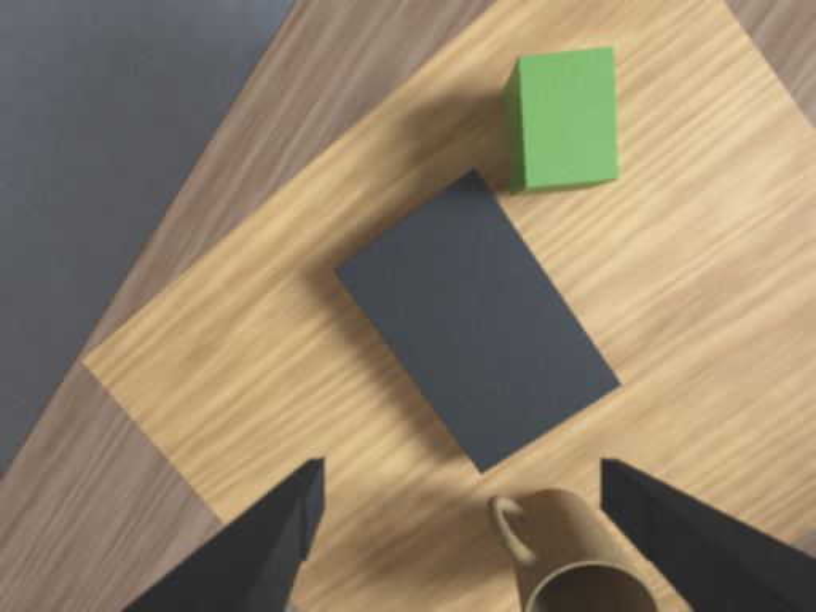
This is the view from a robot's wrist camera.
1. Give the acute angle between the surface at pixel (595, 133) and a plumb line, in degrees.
90
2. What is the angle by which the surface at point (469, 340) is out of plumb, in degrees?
90
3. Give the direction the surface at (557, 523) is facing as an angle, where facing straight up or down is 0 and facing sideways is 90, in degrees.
86
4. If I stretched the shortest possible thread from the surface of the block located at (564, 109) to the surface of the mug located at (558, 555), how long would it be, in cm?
21
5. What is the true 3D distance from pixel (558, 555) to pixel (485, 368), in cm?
12
